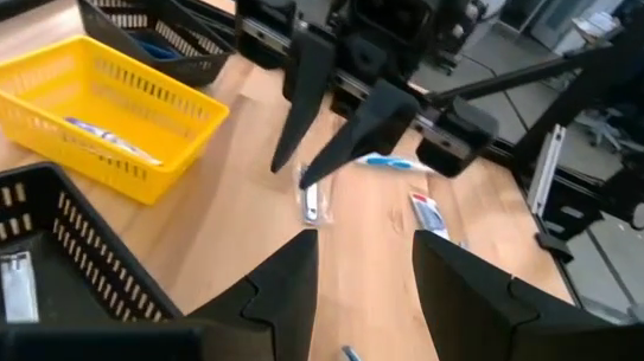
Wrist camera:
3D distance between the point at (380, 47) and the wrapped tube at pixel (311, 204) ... 7.9 inches
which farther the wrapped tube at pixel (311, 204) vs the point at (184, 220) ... The wrapped tube at pixel (311, 204)
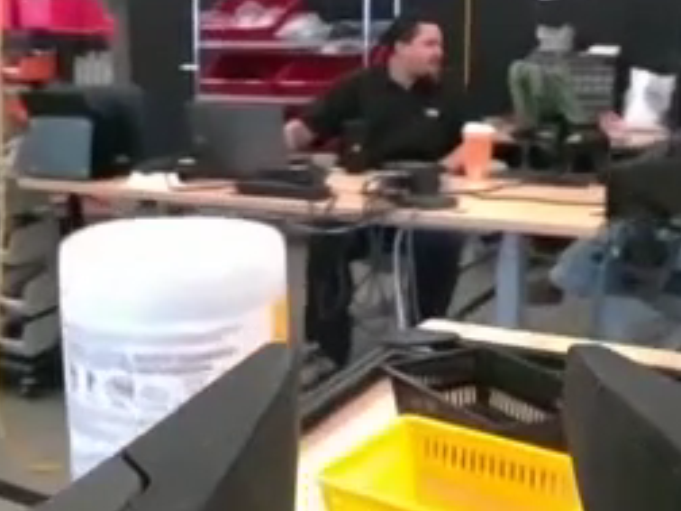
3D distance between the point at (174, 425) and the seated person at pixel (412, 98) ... 119.5 inches
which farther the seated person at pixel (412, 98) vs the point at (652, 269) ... The seated person at pixel (412, 98)
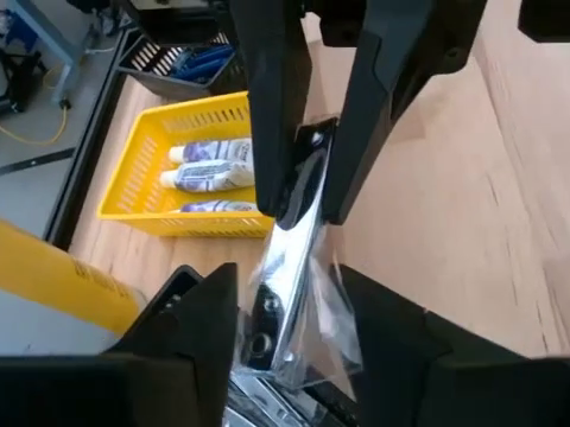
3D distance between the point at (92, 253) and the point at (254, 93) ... 12.1 inches
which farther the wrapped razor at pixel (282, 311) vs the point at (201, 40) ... The point at (201, 40)
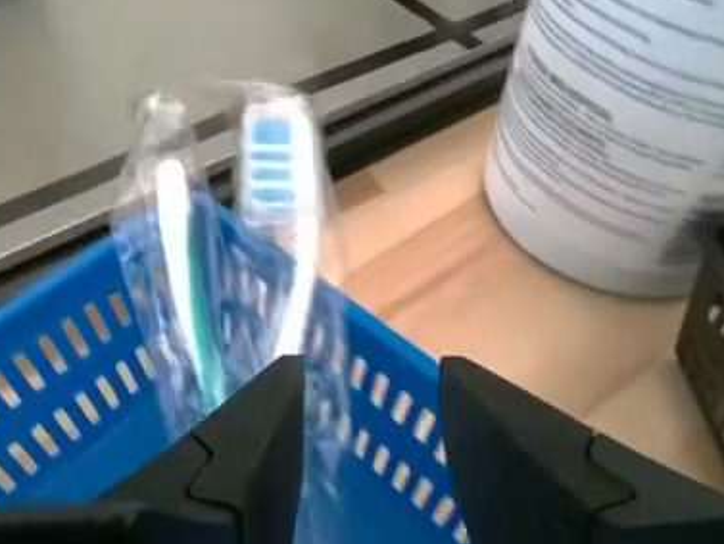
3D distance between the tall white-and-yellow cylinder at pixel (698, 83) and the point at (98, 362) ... 7.0 inches
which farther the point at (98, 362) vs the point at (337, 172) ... The point at (337, 172)
